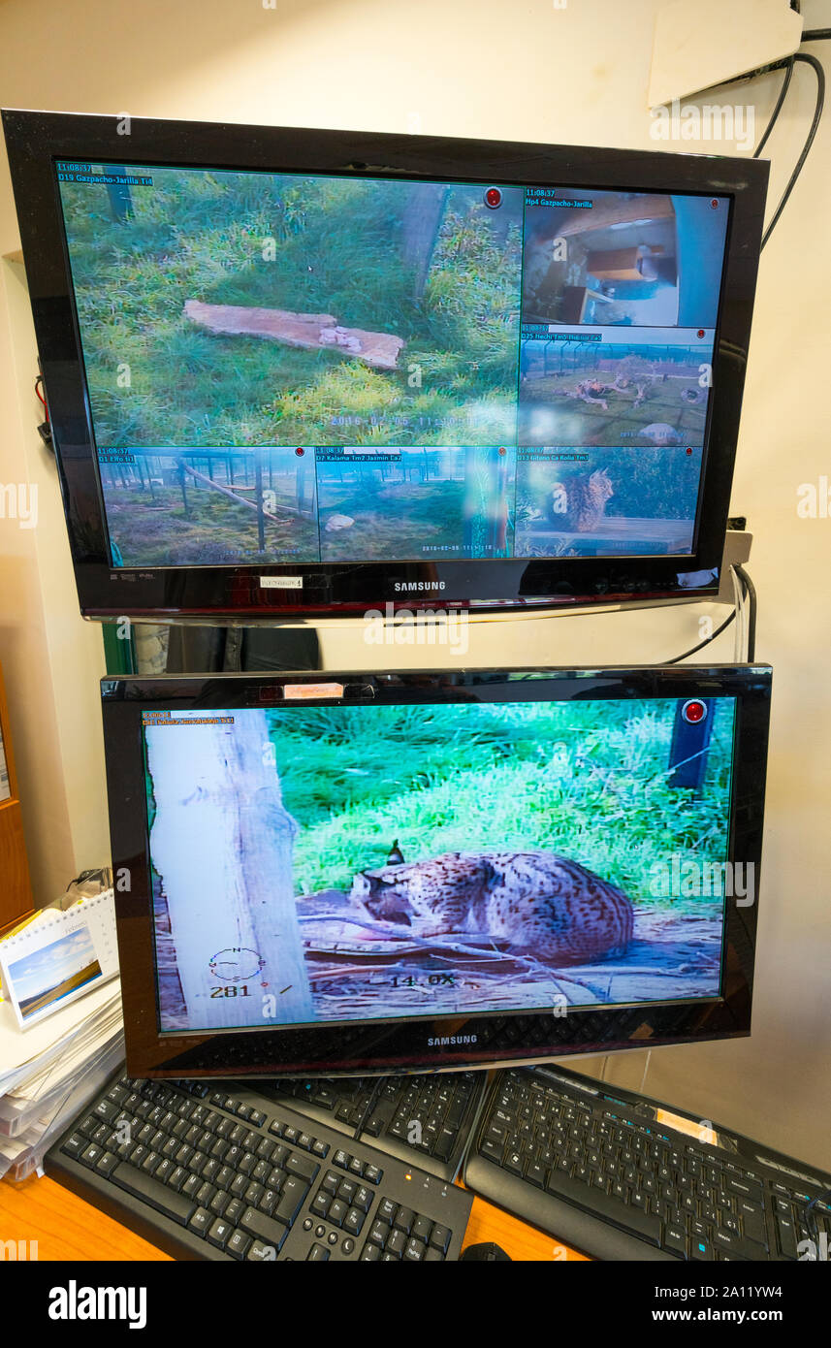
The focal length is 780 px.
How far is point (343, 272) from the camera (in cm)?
72.2
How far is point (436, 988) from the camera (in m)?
0.811
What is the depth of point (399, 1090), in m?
0.845
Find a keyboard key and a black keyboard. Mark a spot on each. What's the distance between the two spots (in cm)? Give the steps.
Keyboard key: at (605, 1206), depth ≈ 73.6 cm
Black keyboard: at (252, 1179), depth ≈ 74.1 cm
Offset across the image ≈ 33.3 cm
Depth offset = 74.1 − 73.6 = 0.5 cm
Distance = √(offset across the image² + depth offset²) = √(33.3² + 0.5²) = 33.3 cm
